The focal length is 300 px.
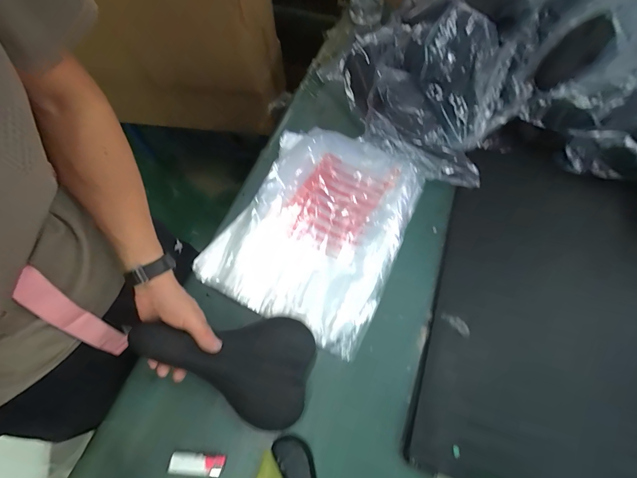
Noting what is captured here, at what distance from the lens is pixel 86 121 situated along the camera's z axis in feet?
1.09

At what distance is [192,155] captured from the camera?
164.0cm

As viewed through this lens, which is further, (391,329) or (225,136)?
(225,136)

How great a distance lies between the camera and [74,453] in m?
0.75

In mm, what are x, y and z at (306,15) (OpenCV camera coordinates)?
(-43, -804, 1084)

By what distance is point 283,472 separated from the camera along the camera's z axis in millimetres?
428

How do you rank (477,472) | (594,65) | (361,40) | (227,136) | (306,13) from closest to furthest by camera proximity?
(477,472), (594,65), (361,40), (306,13), (227,136)

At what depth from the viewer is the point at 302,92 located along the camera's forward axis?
834 millimetres

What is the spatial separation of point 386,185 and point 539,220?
13.32 inches

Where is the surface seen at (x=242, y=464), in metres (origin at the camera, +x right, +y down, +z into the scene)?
(-0.111, 0.329, 0.440)

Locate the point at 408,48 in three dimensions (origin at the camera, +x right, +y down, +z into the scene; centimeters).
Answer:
(21.3, -45.1, 71.3)

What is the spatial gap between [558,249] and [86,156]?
817 millimetres

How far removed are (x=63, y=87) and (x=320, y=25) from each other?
39.50 inches

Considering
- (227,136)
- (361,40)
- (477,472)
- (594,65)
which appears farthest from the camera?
(227,136)

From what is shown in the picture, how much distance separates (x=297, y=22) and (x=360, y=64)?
54.8 cm

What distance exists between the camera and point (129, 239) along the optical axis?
0.38 meters

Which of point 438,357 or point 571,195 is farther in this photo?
point 571,195

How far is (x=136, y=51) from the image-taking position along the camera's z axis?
0.87 m

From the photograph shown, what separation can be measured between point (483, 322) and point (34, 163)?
79.9 cm

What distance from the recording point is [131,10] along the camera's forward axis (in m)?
0.79

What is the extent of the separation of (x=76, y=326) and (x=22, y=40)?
1.051 ft

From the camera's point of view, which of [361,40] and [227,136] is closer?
[361,40]

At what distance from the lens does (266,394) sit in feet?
1.40
